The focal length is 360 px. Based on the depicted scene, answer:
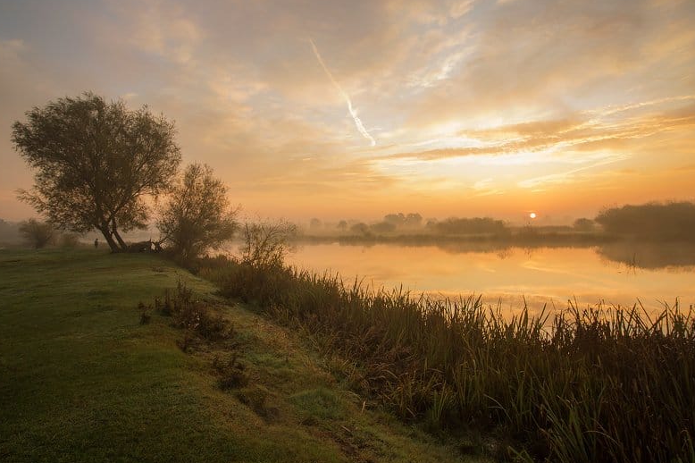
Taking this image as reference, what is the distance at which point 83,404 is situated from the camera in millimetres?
4576

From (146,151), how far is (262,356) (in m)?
25.2

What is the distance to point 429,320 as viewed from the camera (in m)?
9.60

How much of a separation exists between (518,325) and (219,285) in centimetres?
1168

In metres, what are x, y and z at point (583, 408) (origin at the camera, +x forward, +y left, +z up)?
(5.06, -3.34, -2.50)

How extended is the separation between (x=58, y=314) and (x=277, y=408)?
258 inches

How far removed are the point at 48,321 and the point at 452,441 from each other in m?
8.72

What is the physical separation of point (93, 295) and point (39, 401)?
6326 mm

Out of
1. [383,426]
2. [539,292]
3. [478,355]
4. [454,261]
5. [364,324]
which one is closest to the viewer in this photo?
[383,426]

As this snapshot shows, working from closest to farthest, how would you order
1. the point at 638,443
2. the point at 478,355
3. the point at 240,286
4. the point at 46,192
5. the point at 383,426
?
1. the point at 638,443
2. the point at 383,426
3. the point at 478,355
4. the point at 240,286
5. the point at 46,192

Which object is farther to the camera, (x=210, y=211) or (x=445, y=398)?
(x=210, y=211)

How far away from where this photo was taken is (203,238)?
26209 millimetres

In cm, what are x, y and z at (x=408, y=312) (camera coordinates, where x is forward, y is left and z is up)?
(1009, -172, -229)

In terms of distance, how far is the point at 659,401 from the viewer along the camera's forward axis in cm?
492

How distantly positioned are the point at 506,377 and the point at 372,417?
239 centimetres

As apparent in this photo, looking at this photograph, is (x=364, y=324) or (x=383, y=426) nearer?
(x=383, y=426)

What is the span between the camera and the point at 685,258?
2467cm

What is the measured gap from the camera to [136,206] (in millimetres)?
27901

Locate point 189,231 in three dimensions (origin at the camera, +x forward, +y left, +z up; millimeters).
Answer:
(25522, 11260, -57)

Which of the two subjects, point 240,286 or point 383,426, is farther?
point 240,286

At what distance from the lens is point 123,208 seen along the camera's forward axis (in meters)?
27.7

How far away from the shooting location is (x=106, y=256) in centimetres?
2313

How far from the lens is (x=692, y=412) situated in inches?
171
